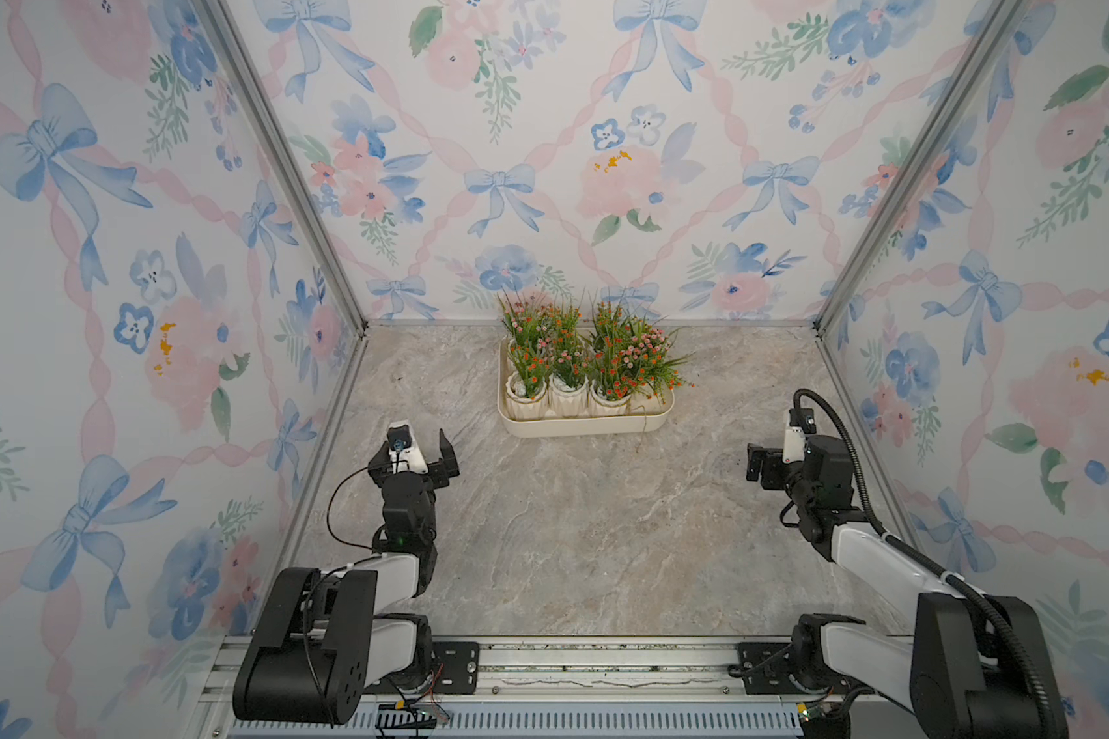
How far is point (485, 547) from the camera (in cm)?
88.4
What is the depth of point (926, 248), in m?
0.935
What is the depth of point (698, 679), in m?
0.753
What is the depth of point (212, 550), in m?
0.752
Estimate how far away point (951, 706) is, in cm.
42.0
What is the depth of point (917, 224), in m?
0.953
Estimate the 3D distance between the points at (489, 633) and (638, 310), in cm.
80.8
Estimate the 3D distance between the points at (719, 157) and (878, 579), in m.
0.766
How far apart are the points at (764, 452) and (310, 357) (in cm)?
94.1
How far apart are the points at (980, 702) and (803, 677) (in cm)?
30.9
